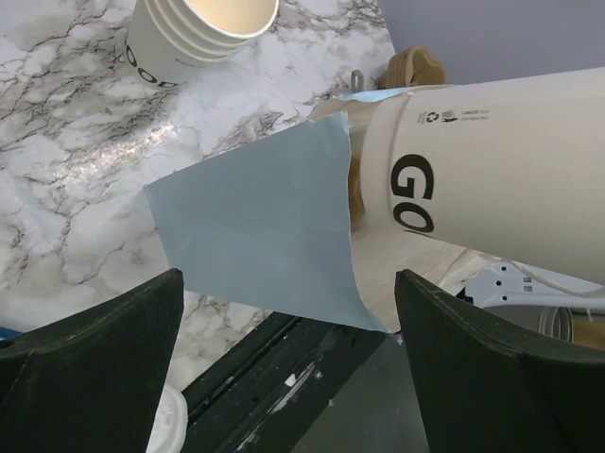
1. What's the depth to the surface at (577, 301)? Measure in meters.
The surface at (577, 301) sits about 0.385 m away.
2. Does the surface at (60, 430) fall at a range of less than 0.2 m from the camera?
yes
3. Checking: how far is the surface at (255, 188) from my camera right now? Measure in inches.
Depth: 8.6 in.
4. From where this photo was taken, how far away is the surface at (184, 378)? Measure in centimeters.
Close to 38.1 cm.
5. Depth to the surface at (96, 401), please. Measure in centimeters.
Close to 8.7 cm.
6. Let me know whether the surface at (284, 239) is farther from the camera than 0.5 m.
no
